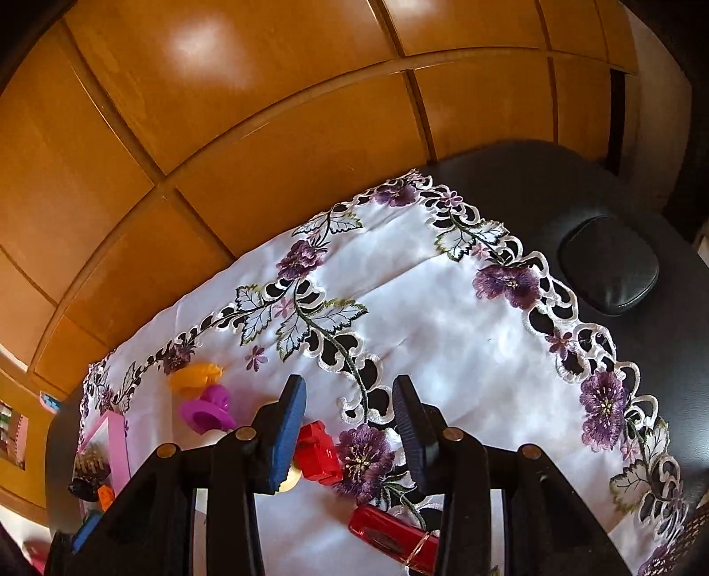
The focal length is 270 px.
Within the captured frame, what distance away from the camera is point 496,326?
196 mm

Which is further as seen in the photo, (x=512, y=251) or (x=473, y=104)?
(x=473, y=104)

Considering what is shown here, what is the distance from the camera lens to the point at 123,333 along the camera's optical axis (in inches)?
17.31

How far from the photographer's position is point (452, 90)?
1.024 ft

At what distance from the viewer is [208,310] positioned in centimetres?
33.8

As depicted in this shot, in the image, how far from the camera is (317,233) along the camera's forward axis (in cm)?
33.7

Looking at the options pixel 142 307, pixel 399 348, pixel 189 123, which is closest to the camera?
pixel 399 348

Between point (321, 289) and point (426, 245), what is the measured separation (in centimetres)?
11.9

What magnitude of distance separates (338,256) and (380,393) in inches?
6.33

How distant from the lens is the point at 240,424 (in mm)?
226

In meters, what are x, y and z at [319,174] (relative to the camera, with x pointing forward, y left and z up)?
(0.377, 0.044, 0.205)

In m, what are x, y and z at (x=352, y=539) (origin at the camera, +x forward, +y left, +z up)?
(0.141, -0.002, -0.161)

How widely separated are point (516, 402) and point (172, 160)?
0.472 metres

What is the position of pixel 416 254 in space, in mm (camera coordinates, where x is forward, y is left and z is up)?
(264, -68, 55)

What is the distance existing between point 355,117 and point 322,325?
304 millimetres

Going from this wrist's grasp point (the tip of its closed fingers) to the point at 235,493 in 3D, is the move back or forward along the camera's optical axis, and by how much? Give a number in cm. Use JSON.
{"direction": "back", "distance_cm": 7.8}

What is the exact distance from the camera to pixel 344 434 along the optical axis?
19.2 centimetres

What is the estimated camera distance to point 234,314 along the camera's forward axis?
31.3 centimetres

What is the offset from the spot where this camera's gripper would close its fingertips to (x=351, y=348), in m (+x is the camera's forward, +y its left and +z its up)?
(0.104, -0.002, 0.003)

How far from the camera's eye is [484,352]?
0.188m

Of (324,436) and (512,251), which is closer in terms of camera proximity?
(324,436)

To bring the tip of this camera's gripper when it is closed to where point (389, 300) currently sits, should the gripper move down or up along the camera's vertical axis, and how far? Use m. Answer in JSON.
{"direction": "up", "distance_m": 0.045}

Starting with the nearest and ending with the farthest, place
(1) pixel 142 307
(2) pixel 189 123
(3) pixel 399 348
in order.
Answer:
(3) pixel 399 348 < (2) pixel 189 123 < (1) pixel 142 307

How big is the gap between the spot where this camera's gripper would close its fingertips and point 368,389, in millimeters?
84

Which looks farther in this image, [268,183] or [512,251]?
[268,183]

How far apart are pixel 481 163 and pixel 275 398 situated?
403 millimetres

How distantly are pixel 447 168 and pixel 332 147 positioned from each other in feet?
0.560
